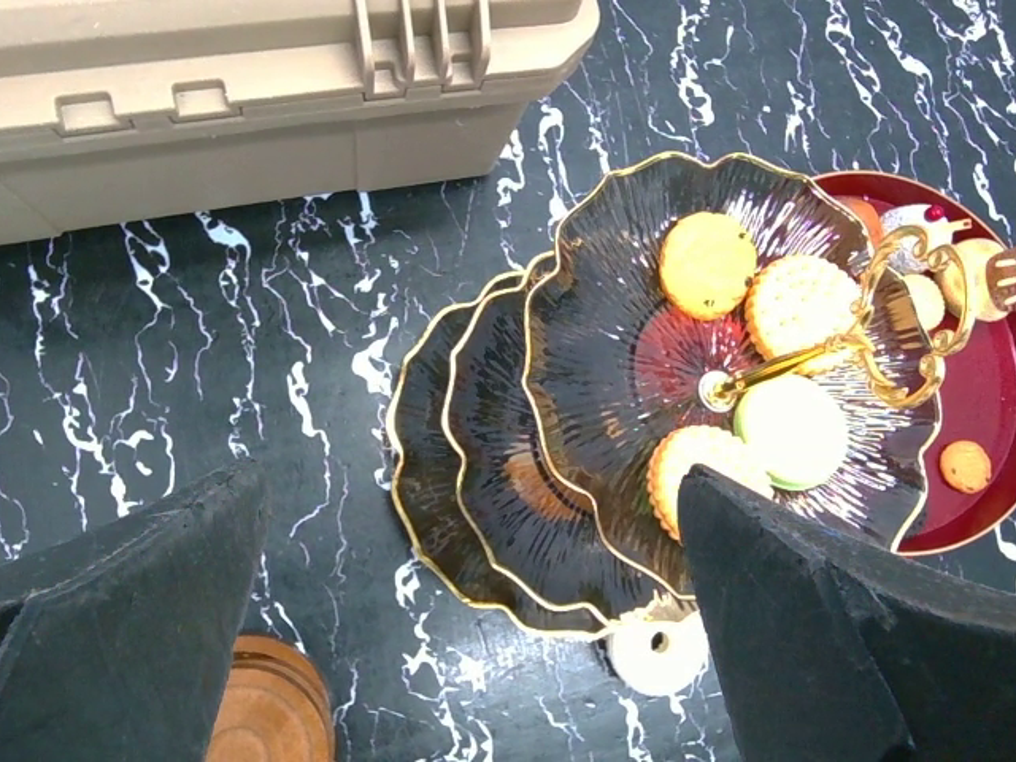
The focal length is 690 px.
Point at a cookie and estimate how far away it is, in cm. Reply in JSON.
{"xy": [705, 262], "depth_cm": 26.6}
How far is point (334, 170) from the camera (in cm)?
45.2
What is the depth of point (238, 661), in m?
0.414
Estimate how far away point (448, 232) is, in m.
0.512
